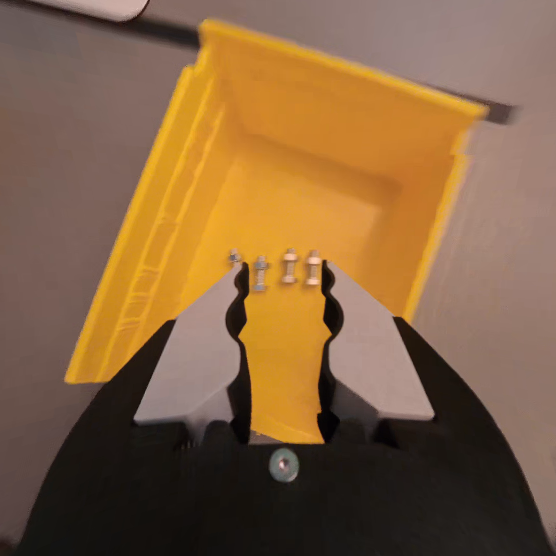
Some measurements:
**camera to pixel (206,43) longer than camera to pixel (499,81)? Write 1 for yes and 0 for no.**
0

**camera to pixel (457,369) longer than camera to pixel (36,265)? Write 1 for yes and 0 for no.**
0

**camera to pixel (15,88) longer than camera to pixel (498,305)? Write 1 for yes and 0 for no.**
1

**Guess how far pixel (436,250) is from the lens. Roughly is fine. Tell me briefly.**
About 27 centimeters from the camera.

